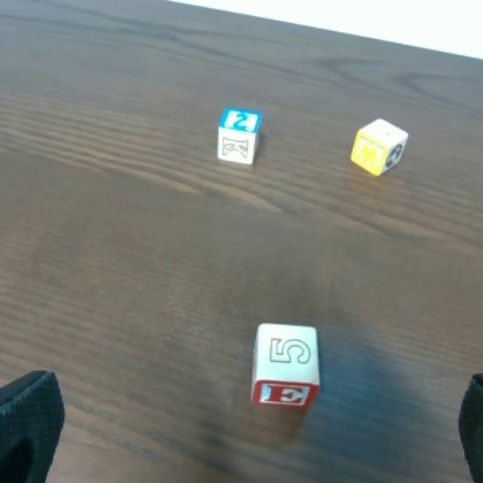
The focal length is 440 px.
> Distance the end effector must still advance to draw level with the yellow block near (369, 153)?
275 millimetres
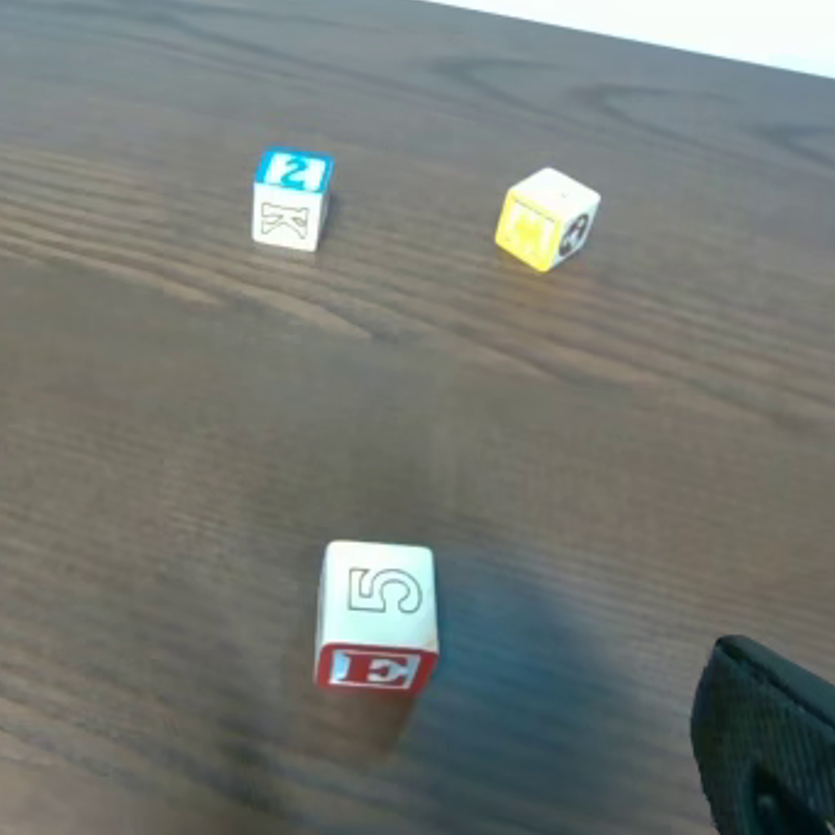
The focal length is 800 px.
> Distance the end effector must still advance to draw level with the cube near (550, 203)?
272 millimetres
